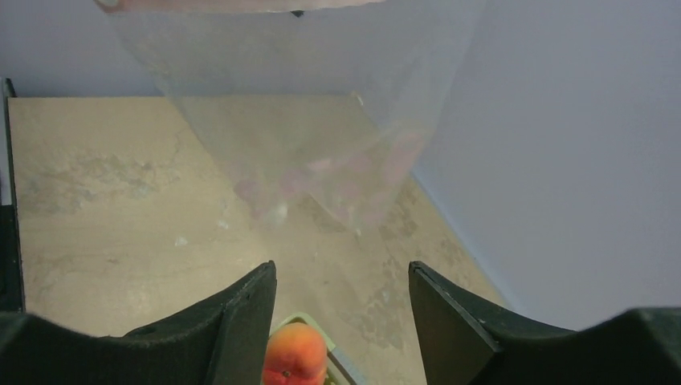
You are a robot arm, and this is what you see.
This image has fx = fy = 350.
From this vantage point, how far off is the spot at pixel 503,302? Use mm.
701
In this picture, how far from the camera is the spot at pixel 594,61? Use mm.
537
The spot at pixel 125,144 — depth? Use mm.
593
